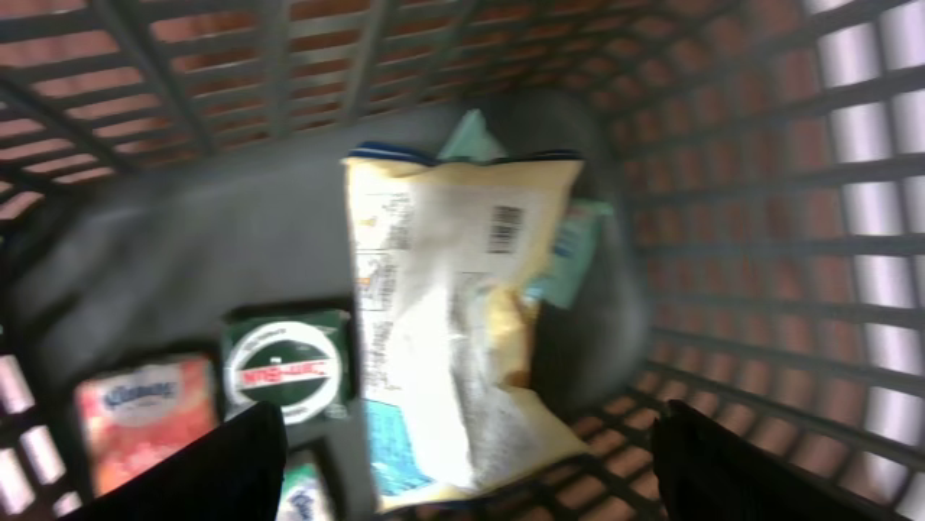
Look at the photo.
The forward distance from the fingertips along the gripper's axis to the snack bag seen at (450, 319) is 15.5 cm.
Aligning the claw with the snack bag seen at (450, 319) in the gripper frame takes 0.9 cm to the left and 7.4 cm down.
